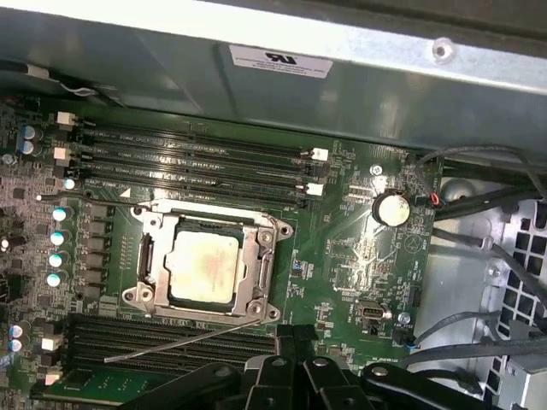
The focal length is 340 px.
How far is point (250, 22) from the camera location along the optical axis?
0.211ft

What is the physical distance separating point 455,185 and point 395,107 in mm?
136

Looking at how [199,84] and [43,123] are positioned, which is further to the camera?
[43,123]

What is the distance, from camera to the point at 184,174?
0.704 feet

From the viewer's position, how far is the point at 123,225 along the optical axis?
0.217 metres

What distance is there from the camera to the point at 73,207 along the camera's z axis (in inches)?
8.46

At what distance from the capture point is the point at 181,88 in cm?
15.4

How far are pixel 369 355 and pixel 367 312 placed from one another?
38mm

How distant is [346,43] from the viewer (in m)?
0.066

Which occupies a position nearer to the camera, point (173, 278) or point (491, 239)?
point (173, 278)

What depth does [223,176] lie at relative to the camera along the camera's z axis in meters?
0.215

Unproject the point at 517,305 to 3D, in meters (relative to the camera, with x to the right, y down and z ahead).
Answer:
(0.165, 0.064, 0.225)

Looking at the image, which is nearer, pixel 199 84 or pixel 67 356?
pixel 199 84

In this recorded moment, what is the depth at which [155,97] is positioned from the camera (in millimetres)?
187

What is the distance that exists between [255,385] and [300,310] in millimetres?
136

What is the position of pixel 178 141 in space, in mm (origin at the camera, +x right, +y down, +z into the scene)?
(-59, -43, 213)

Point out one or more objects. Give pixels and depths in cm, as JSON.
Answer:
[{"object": "green motherboard", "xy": [359, 256], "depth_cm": 22.5}, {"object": "cpu", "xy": [202, 266], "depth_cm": 21.3}]

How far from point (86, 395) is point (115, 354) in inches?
1.14
